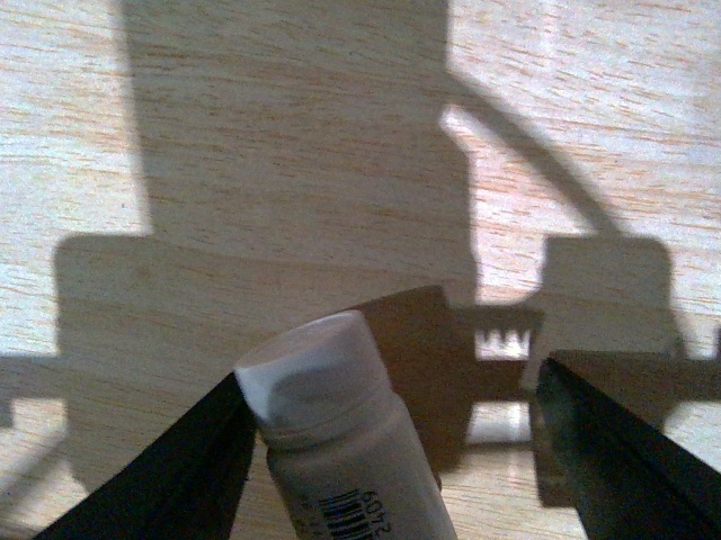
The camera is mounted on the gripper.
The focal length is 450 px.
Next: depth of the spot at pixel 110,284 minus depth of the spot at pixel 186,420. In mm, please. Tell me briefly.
Estimated 26mm.
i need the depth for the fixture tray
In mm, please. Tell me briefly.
I can't see the fixture tray here.
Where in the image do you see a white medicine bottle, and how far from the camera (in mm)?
337,446, 78mm
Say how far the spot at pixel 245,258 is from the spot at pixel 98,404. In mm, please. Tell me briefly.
Close to 53mm.
